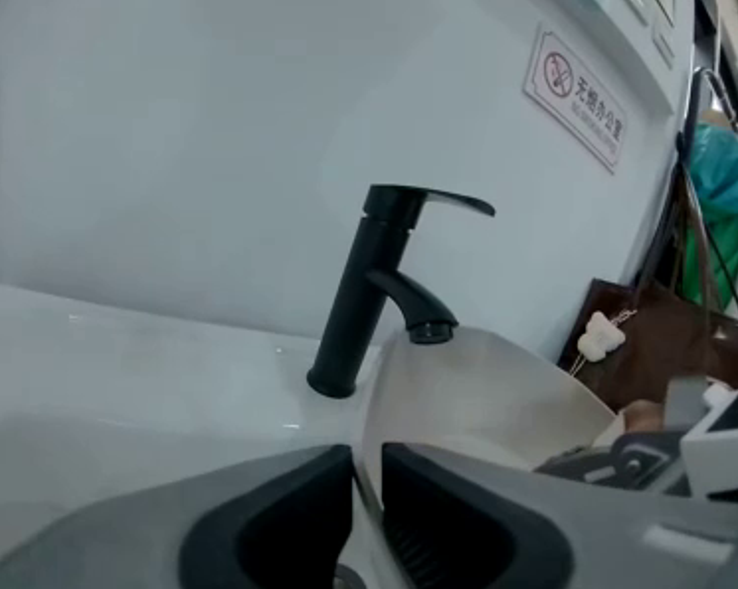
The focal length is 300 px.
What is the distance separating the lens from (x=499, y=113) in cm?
31.5

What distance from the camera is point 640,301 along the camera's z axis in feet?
1.370

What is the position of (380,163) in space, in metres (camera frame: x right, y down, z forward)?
(0.012, -0.135, 0.293)

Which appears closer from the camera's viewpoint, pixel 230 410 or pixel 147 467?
pixel 147 467

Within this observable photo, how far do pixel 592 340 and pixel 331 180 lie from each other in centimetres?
46.4

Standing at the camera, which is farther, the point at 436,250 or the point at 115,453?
the point at 436,250

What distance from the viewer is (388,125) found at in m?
0.282

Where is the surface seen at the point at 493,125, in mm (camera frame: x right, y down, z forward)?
(149, -204, 318)

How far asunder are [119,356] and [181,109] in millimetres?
216

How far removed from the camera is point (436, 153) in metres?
0.308

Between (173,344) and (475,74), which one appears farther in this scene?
(475,74)

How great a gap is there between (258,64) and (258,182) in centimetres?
11.1

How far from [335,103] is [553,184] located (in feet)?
1.043

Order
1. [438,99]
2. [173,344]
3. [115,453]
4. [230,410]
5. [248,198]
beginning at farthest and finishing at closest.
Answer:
[438,99]
[248,198]
[173,344]
[230,410]
[115,453]

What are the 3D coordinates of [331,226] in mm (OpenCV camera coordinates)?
(-38, -70, 298)

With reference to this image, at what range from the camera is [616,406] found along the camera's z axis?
370 mm

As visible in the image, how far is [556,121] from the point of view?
1.131 feet

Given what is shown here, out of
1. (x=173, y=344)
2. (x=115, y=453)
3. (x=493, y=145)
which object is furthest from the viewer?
(x=493, y=145)

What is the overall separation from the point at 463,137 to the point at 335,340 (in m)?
0.268

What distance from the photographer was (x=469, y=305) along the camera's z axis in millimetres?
396

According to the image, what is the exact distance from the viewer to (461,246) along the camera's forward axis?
35.9 cm

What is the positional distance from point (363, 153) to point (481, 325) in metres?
0.283

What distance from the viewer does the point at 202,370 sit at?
0.221 m
